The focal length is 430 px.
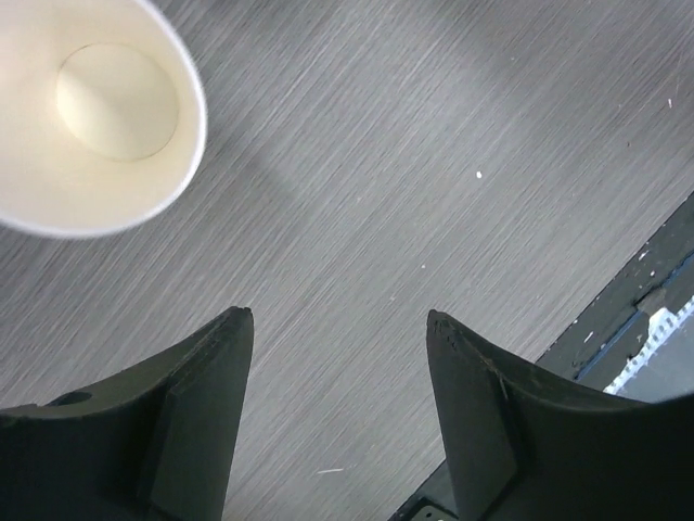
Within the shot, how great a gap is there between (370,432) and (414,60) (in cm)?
29.9

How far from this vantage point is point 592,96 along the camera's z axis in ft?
1.072

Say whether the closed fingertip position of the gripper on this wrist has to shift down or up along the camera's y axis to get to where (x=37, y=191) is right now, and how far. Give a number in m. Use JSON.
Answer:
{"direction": "up", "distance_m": 0.045}

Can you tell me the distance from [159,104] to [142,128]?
17mm

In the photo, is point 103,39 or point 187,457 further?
point 103,39

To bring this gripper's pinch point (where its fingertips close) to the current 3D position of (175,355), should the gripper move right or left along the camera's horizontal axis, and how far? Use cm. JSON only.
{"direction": "left", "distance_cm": 3.8}

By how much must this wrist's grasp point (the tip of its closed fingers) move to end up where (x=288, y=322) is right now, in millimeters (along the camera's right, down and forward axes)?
(-40, 26, 164)

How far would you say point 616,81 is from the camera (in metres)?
0.329

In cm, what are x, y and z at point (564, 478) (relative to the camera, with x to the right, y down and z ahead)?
(3.1, 3.1, 6.1)

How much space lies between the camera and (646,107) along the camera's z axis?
1.138 ft

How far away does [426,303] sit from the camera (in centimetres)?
34.5

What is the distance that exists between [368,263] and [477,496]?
0.747 feet

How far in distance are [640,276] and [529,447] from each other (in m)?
0.431

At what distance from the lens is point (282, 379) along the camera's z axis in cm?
32.8

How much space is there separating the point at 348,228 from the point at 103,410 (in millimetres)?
246

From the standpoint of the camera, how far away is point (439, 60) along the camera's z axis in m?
0.281

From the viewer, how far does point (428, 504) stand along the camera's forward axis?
43.1 centimetres

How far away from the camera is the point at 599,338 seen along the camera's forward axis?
0.424 m

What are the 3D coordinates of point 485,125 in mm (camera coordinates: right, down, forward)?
(99, -100, 307)

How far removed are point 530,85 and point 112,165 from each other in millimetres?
283

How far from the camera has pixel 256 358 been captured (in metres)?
0.315

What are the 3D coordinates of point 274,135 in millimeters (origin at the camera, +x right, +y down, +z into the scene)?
(-46, -79, 265)

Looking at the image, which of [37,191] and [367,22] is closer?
[37,191]

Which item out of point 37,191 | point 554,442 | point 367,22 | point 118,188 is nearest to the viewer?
point 554,442

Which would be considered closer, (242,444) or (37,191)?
(37,191)

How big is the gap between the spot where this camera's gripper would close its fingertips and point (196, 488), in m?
0.071

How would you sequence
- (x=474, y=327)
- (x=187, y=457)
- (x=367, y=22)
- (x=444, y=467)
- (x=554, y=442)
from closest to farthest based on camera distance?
(x=554, y=442) → (x=187, y=457) → (x=367, y=22) → (x=474, y=327) → (x=444, y=467)
